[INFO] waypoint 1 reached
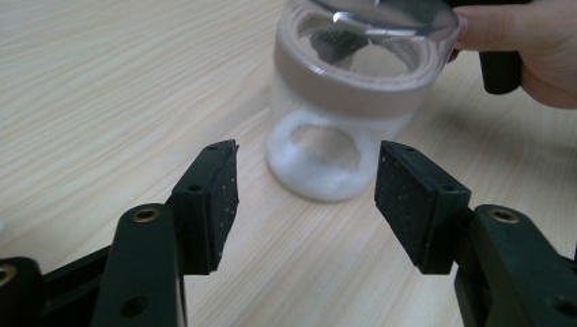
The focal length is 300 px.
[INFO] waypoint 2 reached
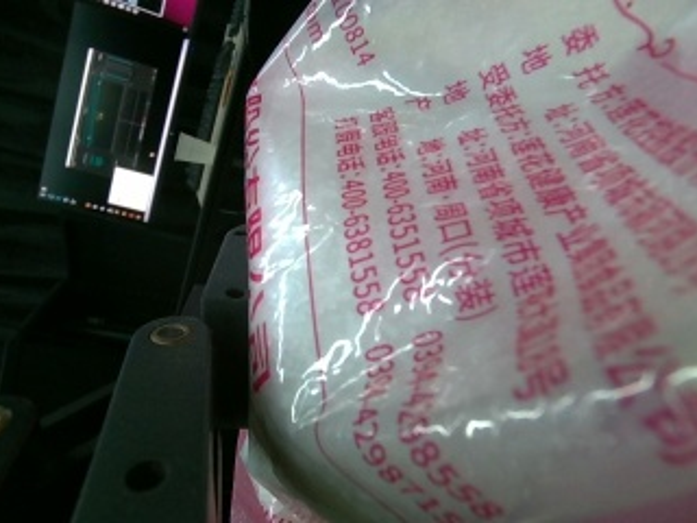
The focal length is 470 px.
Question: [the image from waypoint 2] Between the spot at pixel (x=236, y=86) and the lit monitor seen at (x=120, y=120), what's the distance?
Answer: Around 923mm

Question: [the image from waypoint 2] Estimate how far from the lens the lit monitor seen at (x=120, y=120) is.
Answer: Around 1945mm

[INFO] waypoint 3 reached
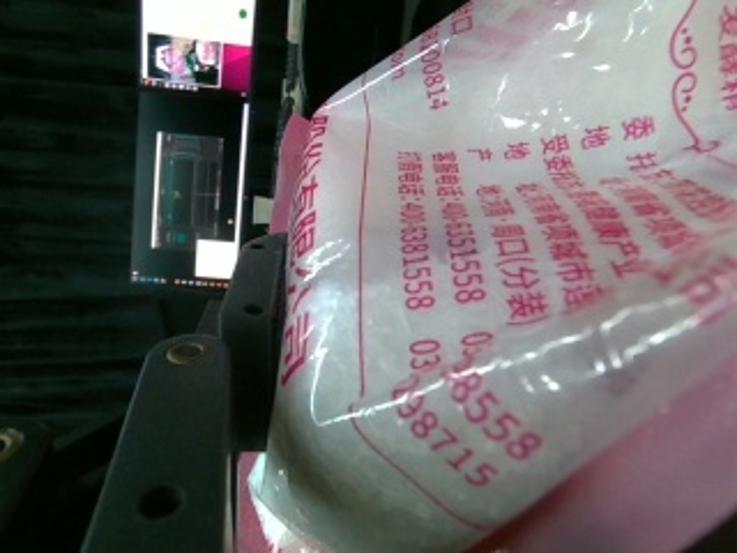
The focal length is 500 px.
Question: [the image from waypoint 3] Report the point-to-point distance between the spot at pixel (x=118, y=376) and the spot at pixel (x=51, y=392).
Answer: Around 425mm

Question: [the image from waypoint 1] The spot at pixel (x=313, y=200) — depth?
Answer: Around 191mm

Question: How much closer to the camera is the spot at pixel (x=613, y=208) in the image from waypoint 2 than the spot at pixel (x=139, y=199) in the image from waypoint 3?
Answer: 2023mm

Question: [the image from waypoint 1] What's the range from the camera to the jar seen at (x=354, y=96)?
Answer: Around 143mm

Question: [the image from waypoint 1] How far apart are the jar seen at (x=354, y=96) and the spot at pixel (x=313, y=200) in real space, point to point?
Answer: Around 76mm

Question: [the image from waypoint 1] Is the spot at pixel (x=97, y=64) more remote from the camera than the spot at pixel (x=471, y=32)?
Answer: Yes

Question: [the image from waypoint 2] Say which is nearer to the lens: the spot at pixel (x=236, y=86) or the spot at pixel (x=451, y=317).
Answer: The spot at pixel (x=451, y=317)

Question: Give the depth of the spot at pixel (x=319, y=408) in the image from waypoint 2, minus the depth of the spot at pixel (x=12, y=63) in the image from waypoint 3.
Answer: -2417mm

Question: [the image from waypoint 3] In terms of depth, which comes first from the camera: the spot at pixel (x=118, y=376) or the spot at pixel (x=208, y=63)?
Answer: The spot at pixel (x=208, y=63)

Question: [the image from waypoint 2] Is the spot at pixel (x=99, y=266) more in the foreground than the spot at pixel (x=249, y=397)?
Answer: No

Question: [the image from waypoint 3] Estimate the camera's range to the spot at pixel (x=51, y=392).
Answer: Around 2870mm

